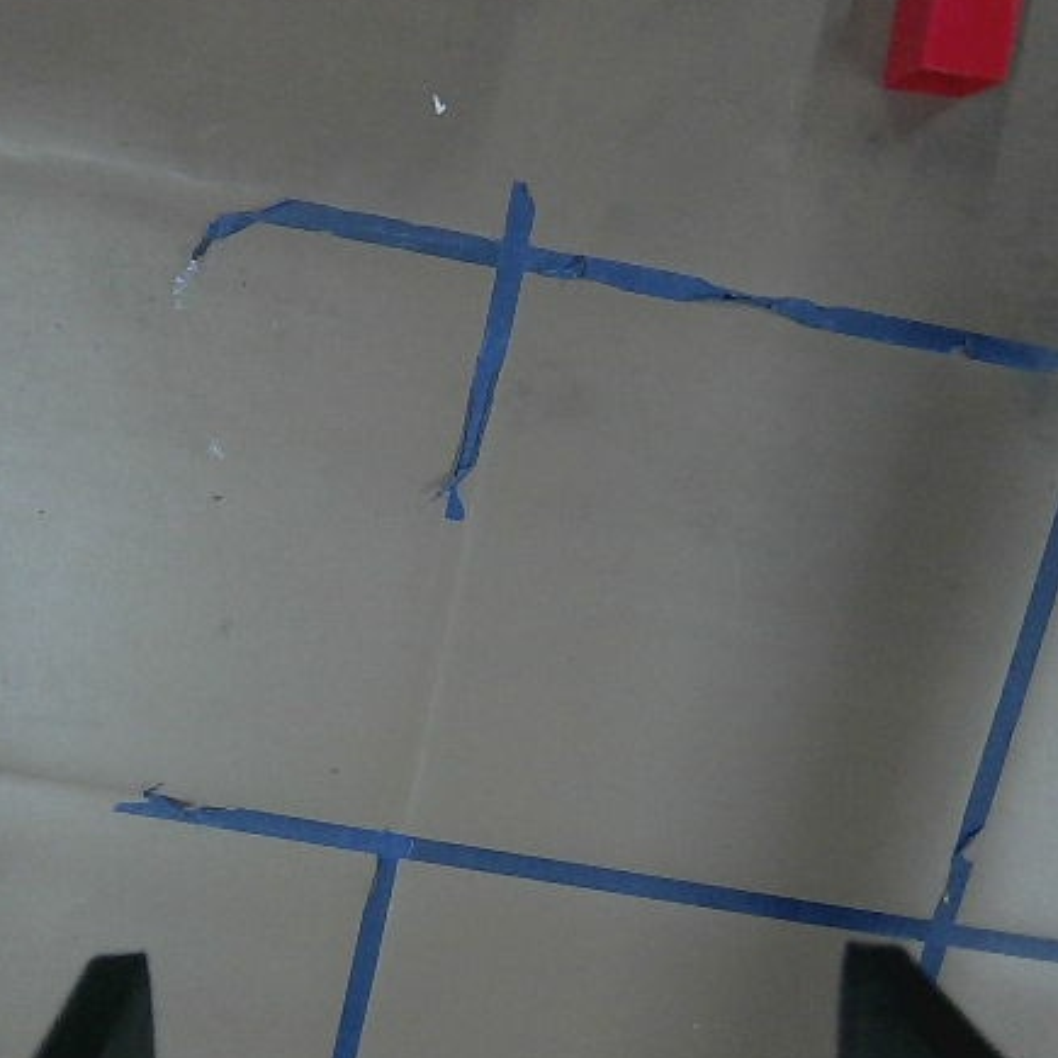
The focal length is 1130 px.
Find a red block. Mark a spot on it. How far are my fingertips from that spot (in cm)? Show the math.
Where the fingertips would meet: pixel (489, 974), depth ≈ 16.0 cm
Red block: pixel (954, 30), depth ≈ 38.2 cm
Ahead = object depth - fingertip depth = 38.2 - 16.0 = 22.2 cm
Right of the fingertips ≈ 17.4 cm
Down from the fingertips ≈ -24.0 cm
Distance = sqrt(ahead^2 + right^2 + down^2) = sqrt(22.2^2 + 17.4^2 + (-24.0)^2) = 37.0 cm
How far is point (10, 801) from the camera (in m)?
0.46
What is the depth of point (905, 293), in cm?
43.1
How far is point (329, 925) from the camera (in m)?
0.47
